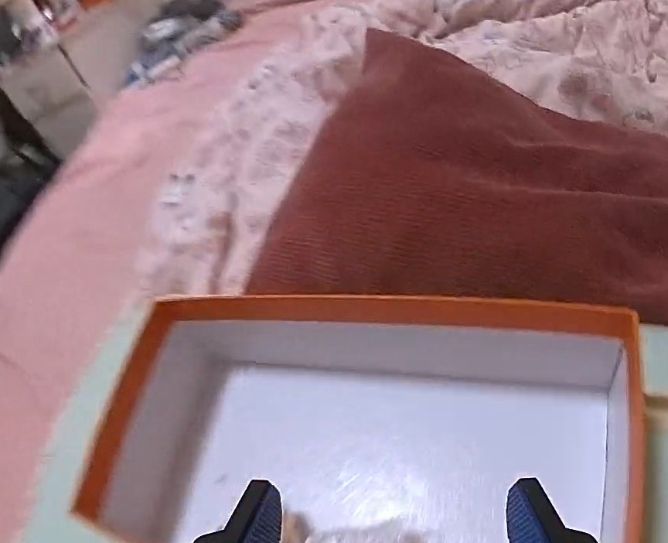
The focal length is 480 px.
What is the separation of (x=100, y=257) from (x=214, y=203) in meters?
0.271

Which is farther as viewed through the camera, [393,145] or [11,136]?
[11,136]

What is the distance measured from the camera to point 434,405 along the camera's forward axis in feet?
0.742

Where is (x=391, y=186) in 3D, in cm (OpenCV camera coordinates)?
(3.4, -5.3, 29.0)

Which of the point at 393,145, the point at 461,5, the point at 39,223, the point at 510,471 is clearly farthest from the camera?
the point at 39,223

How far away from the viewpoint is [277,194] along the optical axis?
54.1cm

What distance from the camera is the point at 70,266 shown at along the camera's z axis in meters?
0.764

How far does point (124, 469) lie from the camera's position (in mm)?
220

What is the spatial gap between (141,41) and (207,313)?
1.376 metres

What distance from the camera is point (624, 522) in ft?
0.392

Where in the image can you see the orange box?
(628,428)

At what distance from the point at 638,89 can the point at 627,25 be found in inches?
8.05

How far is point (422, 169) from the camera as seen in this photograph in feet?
0.938

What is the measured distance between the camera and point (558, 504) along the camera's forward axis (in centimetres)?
17.3

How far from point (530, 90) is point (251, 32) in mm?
946

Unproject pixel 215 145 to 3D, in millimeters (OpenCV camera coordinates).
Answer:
(-195, -210, 751)

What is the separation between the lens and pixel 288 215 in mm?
347

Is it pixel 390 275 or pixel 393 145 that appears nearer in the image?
pixel 390 275
